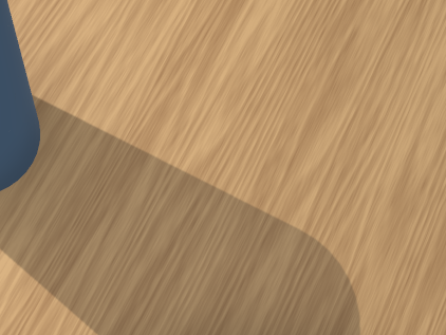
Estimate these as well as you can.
Could you estimate how far the point at (389, 246) is from the camera? Reply in plain English.
The estimated depth of the point at (389, 246) from the camera is 21.9 cm.
Of the point at (181, 324) and the point at (316, 9), which one is farther from the camera? Reply in plain English.
Comparing the point at (316, 9) with the point at (181, 324), the object at greater depth is the point at (316, 9).
Camera-to-point at (438, 307) range? Reply in plain English.
The point at (438, 307) appears at a camera distance of 21.5 cm.
How far from the camera would you say the point at (130, 169) is? Reply in plain English.
The picture puts the point at (130, 169) at a depth of 21.3 cm.
Say how far the point at (438, 307) is from the point at (316, 9). Reply in plain English.
The direct distance between the point at (438, 307) and the point at (316, 9) works out to 13.8 cm.
From where this photo was taken, how far away is the point at (84, 37)? Reply in plain English.
The point at (84, 37) has a depth from the camera of 22.4 cm.
How far from the camera would you say the point at (19, 104) is? Reply in plain English.
The camera sees the point at (19, 104) at a depth of 15.9 cm.
